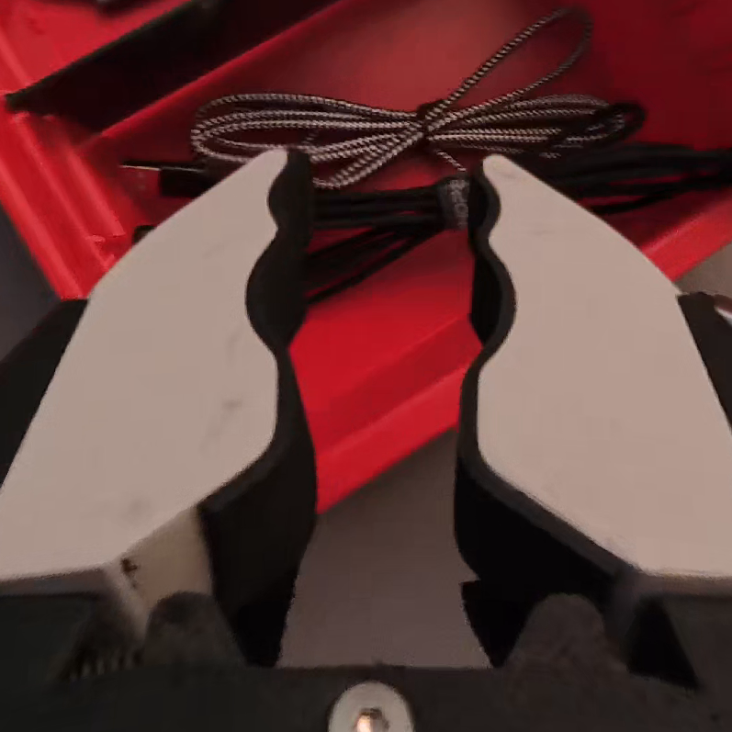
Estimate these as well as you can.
> what depth is the spot at column 680, row 311 at
[millimeters] Roughly is fine.
~90 mm
> Tell me by how much the spot at column 351, row 264 is farther from the camera than the spot at column 163, row 23. [millimeters] Roughly is fine.
~86 mm
> Give the depth of the spot at column 227, row 410 relative to the camera. [millimeters] Roughly is fine.
~81 mm
> Is the spot at column 289, row 262 or the spot at column 111, row 409 the nearer one?
the spot at column 111, row 409
> 50 mm: is the spot at column 652, row 332 farther than that from the camera? Yes or no?
yes
> How far off is the spot at column 227, row 410 from the spot at column 111, row 409 (millimeters)? Roughly is fine.
~12 mm
> What's the length of the vector from the spot at column 351, row 264 to the spot at column 652, row 332 (millimeters)? Roughly is fine.
~196 mm
